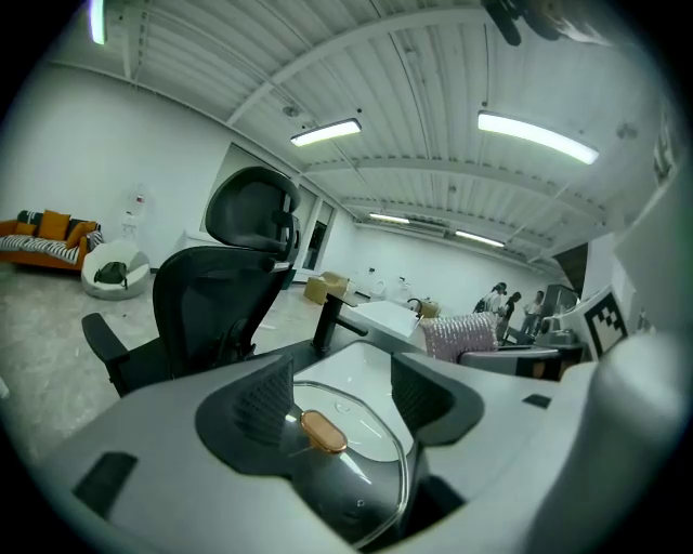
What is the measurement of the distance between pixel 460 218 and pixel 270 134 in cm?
432.8

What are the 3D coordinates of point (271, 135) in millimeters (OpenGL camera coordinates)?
(-1381, 2635, -2334)

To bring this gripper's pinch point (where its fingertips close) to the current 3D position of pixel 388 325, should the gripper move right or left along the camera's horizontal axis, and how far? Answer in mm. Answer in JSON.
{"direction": "right", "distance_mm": 406}

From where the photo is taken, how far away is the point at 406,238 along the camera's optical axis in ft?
15.842

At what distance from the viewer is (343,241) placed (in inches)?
206.72

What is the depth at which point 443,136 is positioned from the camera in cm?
148.5

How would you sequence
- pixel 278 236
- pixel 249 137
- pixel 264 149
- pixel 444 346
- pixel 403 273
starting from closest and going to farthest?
pixel 444 346, pixel 278 236, pixel 249 137, pixel 264 149, pixel 403 273

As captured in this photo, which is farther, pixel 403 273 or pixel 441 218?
pixel 403 273

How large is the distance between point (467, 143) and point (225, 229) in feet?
8.578

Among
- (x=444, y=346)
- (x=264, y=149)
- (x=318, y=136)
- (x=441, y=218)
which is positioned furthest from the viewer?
(x=441, y=218)

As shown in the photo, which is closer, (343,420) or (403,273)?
(343,420)

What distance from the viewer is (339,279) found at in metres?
3.687

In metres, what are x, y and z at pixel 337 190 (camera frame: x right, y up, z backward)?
(-0.223, 2.405, -4.273)

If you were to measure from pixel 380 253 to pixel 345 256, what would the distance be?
3.703ft

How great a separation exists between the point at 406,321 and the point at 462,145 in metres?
2.351

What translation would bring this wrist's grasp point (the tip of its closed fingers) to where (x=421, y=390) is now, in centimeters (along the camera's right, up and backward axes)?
(2.5, 0.4, 5.1)

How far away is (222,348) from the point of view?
431mm

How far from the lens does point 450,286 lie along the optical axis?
13.560ft

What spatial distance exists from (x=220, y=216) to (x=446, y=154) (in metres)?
2.748

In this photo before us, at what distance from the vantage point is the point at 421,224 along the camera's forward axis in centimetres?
429.7

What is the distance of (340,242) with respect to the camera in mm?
5208

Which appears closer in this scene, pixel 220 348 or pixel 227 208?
pixel 227 208

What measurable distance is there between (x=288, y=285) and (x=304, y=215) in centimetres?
196.5

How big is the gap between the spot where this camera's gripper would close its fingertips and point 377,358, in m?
0.526

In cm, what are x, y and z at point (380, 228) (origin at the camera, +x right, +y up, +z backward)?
(111.9, 151.3, -499.9)

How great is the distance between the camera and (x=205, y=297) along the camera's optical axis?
0.248 metres

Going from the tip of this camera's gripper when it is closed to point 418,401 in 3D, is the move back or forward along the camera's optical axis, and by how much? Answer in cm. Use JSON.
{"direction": "back", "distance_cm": 5.0}
